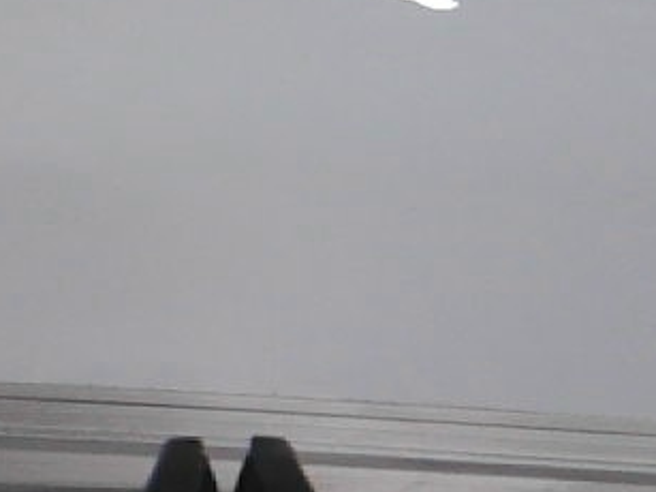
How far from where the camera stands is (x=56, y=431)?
0.575 feet

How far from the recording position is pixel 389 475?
0.599 feet

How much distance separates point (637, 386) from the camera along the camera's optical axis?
0.627ft

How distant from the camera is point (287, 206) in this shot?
0.189 meters

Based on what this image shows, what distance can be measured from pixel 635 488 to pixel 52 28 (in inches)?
5.14

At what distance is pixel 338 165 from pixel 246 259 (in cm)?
2.4

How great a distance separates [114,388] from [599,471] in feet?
0.275

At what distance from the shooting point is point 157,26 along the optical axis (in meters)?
0.191

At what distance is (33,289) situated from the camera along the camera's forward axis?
0.183 metres

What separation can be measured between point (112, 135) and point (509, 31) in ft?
0.248

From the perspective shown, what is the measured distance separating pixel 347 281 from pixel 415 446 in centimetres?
3.0

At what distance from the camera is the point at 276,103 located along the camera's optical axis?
192mm

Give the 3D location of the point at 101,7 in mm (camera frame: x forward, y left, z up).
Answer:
(190, 42, 44)

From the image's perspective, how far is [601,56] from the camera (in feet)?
0.653

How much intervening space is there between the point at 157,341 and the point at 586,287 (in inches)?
3.02

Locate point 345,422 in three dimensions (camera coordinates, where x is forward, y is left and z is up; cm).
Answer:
(18.4, -0.3, -3.0)

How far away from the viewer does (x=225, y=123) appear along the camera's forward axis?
190 millimetres

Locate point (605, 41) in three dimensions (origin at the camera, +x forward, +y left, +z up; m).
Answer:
(0.199, -0.051, 0.038)
